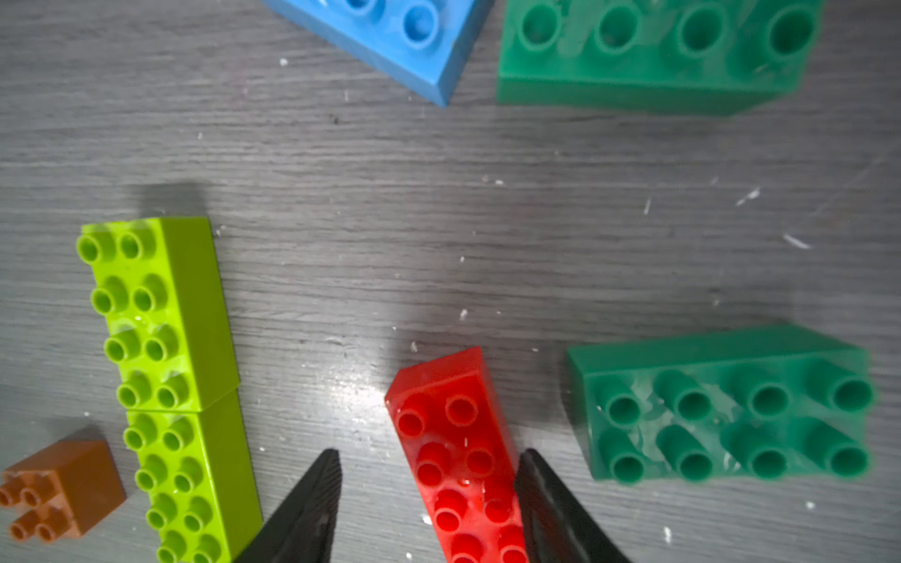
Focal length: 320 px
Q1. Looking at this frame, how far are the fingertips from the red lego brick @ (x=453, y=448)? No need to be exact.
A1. Looks like 9 millimeters.

